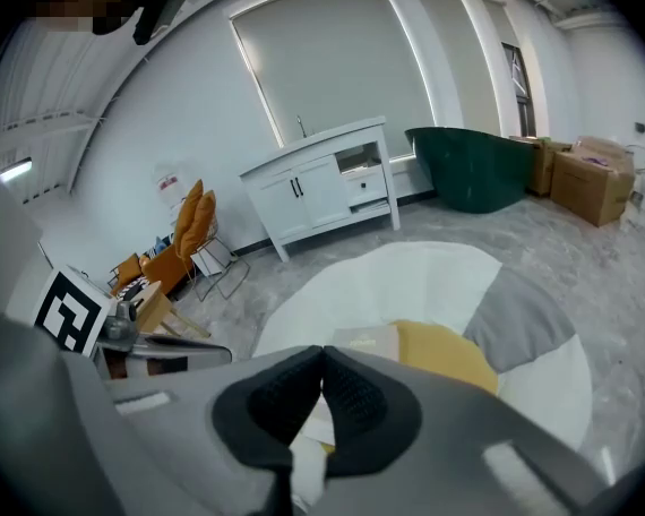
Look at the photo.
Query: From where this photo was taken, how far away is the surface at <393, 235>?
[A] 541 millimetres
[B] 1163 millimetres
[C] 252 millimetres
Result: [B] 1163 millimetres
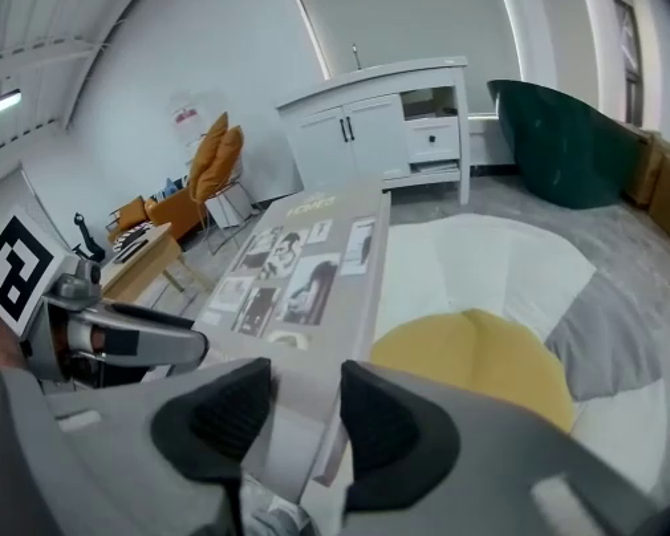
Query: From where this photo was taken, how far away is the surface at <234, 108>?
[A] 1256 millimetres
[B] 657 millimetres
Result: [A] 1256 millimetres
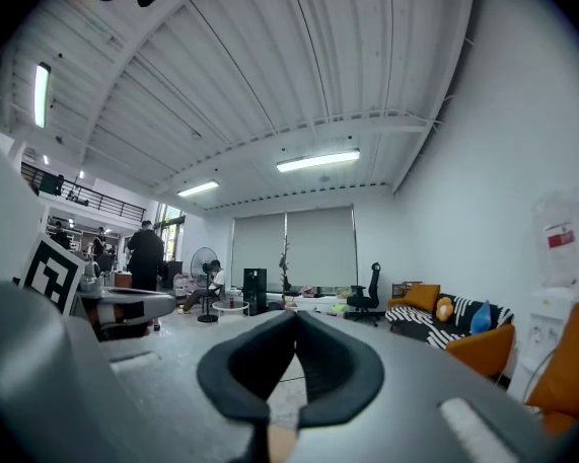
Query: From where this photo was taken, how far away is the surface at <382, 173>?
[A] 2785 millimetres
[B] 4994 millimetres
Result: [A] 2785 millimetres
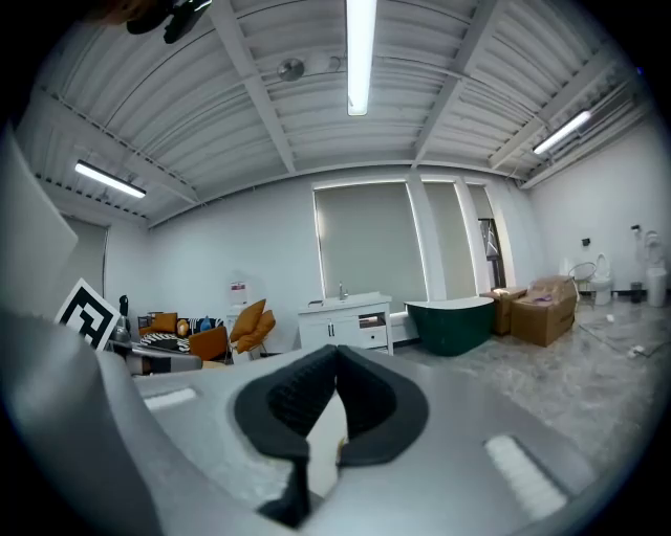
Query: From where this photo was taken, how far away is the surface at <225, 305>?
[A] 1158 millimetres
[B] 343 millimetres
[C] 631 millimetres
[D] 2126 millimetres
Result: [D] 2126 millimetres
